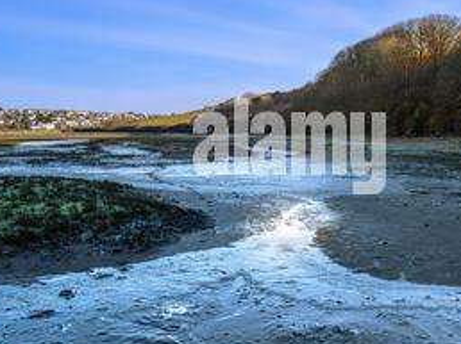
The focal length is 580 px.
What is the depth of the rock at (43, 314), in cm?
749.2
